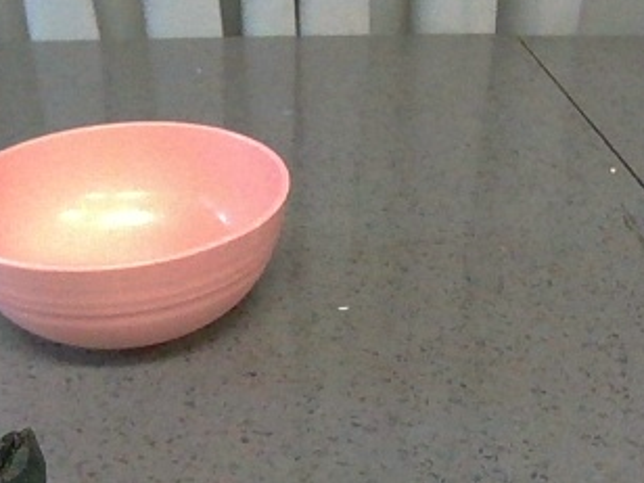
(1) The spot at [212, 28] — depth (meters)? Just the number.
Solution: 0.720
(2) Looking at this photo, what's the depth of the spot at [400, 24] (meters)? Just the number.
Solution: 0.752
(3) Say the depth of the bowl at [116, 231]. Give it in meters. Just the number. Write "N/A" for anything that's not in the picture.
Solution: 0.400
